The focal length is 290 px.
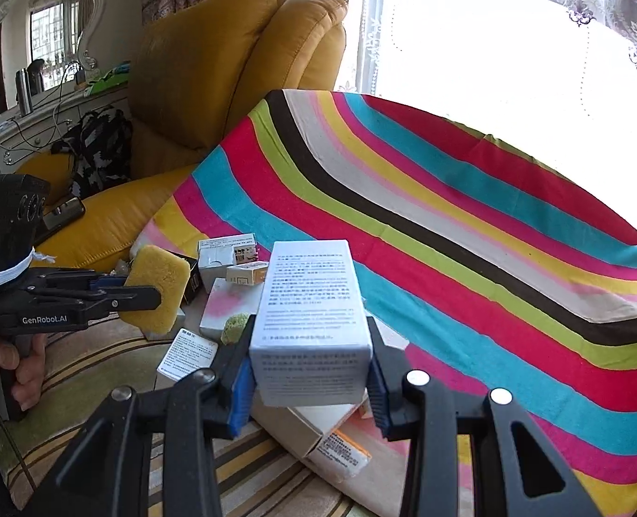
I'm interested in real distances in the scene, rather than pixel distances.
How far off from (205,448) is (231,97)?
599 millimetres

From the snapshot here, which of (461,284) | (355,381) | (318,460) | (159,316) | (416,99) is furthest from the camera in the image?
(416,99)

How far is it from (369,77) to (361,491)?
0.91 meters

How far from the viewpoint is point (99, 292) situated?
152mm

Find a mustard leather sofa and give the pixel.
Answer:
(224, 65)

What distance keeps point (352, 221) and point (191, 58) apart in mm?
505

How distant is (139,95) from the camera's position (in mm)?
682

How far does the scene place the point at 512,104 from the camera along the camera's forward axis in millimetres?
459

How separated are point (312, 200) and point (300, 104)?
7.70 inches

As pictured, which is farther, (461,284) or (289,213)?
(289,213)

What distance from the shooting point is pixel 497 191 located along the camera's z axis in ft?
1.64

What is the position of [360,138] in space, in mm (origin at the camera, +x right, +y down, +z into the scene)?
(93, -263, 588)

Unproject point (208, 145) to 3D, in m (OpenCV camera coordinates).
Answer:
(-0.230, -0.235, 0.538)

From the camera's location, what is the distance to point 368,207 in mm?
485

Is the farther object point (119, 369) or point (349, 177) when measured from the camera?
point (349, 177)

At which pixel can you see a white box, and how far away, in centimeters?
(311, 321), 10.0 centimeters

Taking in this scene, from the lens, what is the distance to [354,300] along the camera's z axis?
11.3 cm

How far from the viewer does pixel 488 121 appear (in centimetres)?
51.4

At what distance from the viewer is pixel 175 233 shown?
1.284 feet
